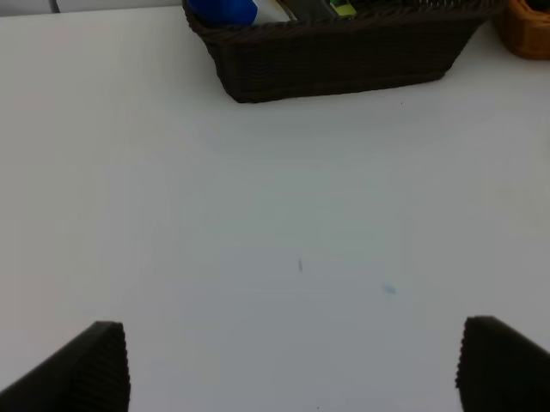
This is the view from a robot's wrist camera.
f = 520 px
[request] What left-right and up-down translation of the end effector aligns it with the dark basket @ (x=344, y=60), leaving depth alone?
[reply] 6.1 cm to the right, 1.0 cm up
